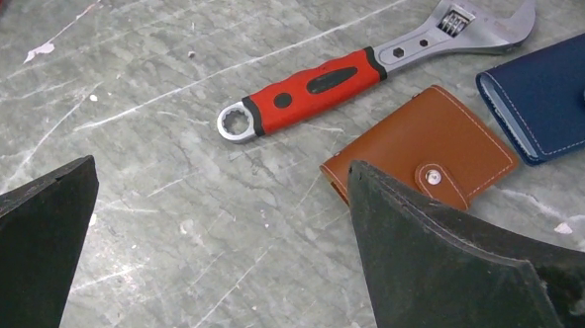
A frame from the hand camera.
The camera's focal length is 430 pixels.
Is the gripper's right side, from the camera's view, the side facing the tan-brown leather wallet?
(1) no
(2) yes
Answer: (2) yes
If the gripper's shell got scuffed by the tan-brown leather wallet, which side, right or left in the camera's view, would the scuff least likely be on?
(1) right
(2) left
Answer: (2) left
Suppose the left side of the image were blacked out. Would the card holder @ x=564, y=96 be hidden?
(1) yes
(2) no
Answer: (2) no
